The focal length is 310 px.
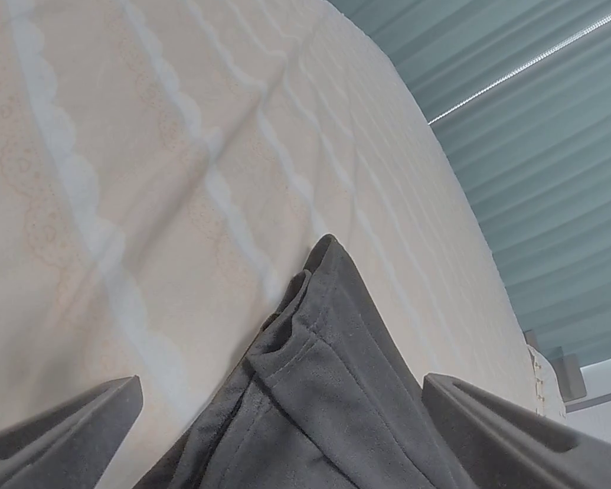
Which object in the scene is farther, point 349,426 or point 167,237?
point 349,426

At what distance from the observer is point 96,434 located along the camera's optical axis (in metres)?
0.062

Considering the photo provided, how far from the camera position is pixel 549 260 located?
140.4 centimetres

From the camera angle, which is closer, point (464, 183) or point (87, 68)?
point (87, 68)

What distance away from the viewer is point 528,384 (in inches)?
37.71

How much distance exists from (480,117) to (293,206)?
157.2 centimetres

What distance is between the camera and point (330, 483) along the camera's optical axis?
0.433 ft

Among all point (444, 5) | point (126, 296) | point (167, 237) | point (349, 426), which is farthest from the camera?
point (444, 5)

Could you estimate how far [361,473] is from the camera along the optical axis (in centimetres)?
14.4

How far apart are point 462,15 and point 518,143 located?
69.0cm

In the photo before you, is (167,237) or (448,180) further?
(448,180)

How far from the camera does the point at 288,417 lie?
0.127m

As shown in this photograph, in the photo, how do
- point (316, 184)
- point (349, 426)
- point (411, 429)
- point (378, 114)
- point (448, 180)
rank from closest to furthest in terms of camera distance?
point (349, 426) → point (411, 429) → point (316, 184) → point (378, 114) → point (448, 180)

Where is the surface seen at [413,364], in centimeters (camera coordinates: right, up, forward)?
(10.1, -11.1, 26.9)

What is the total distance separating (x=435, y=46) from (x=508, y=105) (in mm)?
468

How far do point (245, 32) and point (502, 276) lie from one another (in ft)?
5.848

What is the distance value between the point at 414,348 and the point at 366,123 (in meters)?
0.316

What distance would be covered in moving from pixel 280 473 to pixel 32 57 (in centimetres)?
21.7

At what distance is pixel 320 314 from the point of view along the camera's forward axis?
0.152m

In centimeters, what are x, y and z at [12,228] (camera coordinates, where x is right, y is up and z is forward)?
(-9.9, 0.4, 7.8)

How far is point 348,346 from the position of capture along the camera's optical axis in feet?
0.538

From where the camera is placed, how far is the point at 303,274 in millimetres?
175

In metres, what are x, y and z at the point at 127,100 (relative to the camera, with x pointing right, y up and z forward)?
(-0.088, 0.072, 0.129)
